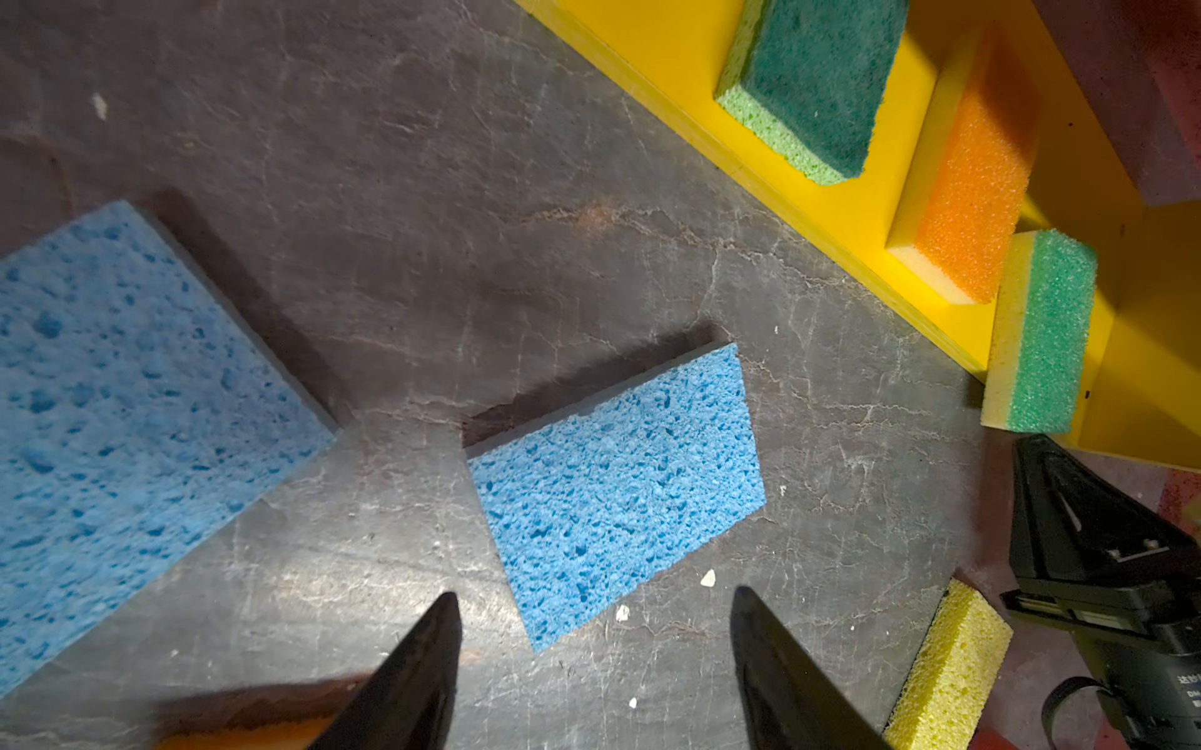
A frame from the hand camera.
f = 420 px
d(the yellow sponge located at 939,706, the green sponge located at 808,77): 0.367 m.
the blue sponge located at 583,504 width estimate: 0.077 m.
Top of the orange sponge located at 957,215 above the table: 0.034 m.
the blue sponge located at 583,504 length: 0.118 m.
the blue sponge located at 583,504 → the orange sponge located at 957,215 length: 0.231 m.
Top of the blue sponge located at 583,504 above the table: 0.016 m.
